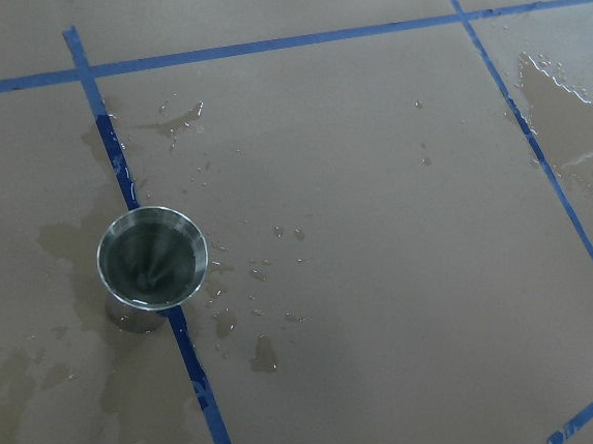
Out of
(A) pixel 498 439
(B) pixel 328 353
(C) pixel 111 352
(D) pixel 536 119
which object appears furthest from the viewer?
(D) pixel 536 119

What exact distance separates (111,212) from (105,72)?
0.366ft

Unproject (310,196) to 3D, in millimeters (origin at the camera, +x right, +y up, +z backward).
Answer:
(12, 21, -387)

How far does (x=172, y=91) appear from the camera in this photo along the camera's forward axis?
37.3cm

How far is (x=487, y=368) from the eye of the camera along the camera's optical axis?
15.55 inches

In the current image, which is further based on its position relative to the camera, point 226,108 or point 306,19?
point 306,19

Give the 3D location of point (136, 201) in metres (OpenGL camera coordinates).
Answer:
(-0.112, 0.015, -0.335)

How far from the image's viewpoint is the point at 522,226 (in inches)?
18.10

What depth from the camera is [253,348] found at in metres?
0.332

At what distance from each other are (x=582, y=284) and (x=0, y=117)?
1.675 ft

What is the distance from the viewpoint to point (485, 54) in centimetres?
52.3

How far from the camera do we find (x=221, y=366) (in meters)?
0.320

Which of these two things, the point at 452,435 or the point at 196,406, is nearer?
the point at 196,406

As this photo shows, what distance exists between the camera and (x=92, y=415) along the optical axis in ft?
0.933

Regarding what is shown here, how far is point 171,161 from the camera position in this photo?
0.354 meters

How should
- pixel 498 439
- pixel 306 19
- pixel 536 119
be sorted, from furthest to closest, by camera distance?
1. pixel 536 119
2. pixel 306 19
3. pixel 498 439

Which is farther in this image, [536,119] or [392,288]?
[536,119]

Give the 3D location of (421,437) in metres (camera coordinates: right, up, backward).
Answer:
(0.092, -0.158, -0.355)

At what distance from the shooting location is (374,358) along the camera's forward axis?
36.2 cm

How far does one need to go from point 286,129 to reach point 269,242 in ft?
0.329

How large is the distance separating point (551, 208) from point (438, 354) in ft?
0.686

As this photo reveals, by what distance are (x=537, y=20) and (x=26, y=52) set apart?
0.554 metres

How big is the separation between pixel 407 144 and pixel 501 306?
0.165m
